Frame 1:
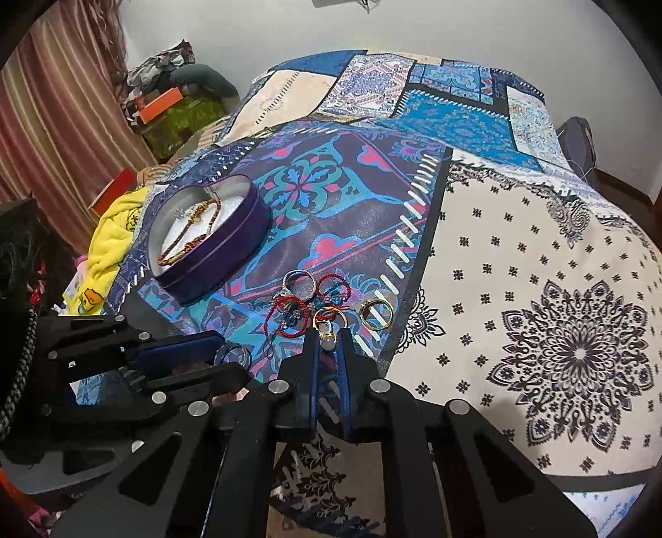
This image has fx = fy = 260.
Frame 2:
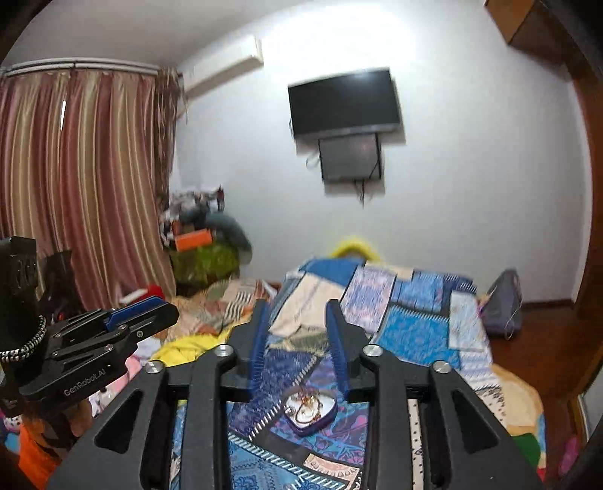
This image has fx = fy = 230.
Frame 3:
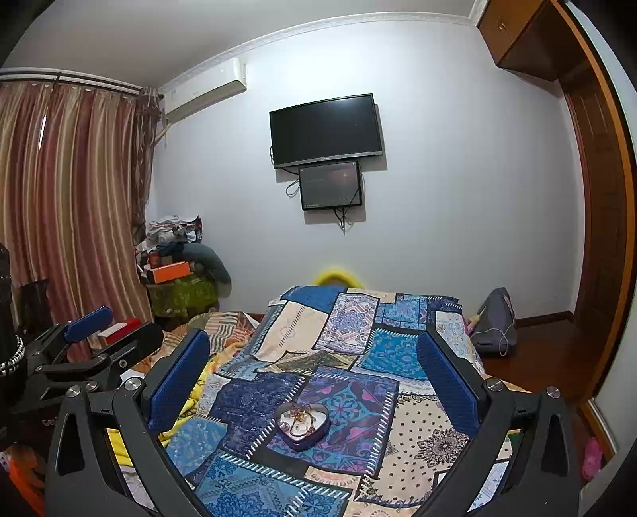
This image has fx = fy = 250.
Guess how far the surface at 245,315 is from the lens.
about 123.1 cm
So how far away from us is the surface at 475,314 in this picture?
about 147.7 cm
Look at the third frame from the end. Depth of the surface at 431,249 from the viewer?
about 14.6 cm
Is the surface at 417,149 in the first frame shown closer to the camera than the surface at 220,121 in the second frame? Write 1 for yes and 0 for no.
1
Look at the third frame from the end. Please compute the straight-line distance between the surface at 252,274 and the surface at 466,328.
about 13.8 cm
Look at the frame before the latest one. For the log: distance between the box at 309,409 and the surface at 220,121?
about 212.9 cm
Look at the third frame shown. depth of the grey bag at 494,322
about 121.1 cm
